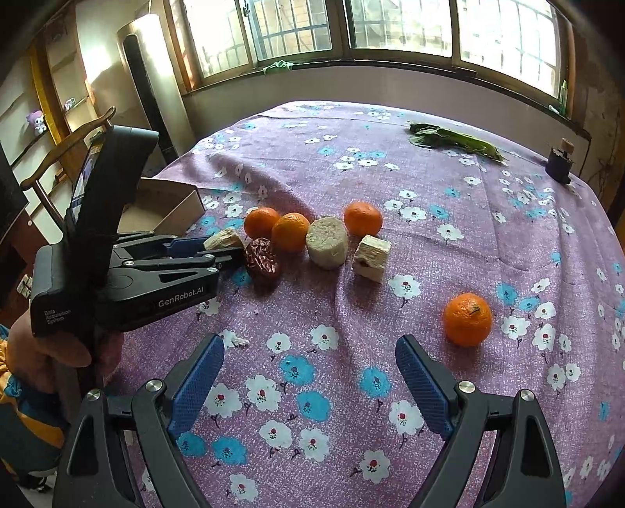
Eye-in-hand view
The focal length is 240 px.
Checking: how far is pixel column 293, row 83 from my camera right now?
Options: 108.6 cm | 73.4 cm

108.6 cm

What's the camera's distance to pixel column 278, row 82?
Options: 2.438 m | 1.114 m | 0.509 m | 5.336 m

1.114 m

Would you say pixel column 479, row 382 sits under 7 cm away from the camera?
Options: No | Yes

No

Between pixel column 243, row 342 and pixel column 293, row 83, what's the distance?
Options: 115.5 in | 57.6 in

57.6 in

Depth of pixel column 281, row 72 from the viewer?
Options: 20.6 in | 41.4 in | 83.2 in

41.4 in

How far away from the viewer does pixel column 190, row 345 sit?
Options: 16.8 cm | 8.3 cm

16.8 cm

